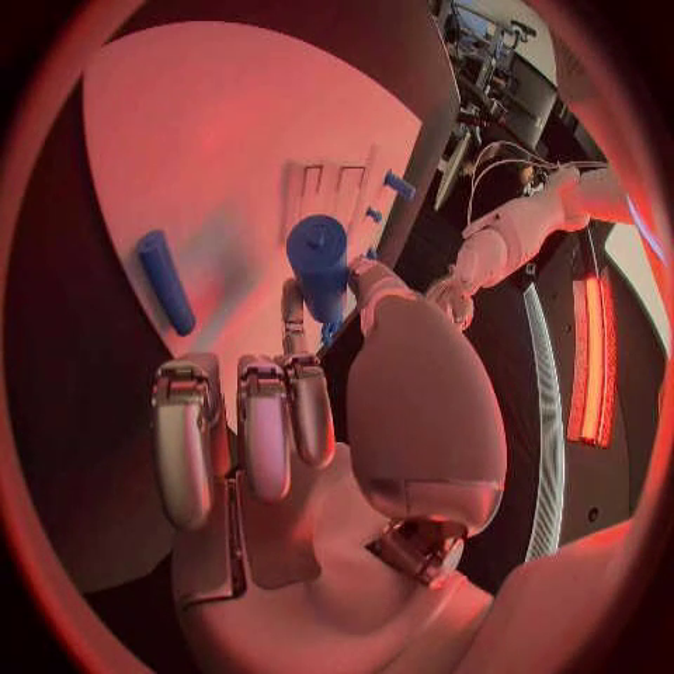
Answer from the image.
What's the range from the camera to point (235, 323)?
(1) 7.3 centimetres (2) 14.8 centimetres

2

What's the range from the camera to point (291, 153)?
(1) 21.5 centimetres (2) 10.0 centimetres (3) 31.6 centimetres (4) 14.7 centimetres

2

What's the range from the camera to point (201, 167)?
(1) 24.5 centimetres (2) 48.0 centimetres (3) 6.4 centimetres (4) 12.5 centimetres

3

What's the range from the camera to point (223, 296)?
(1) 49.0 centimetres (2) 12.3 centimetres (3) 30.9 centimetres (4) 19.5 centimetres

2

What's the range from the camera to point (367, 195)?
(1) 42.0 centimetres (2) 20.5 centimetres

2

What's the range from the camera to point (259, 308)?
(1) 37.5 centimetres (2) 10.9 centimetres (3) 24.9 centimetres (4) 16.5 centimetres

4

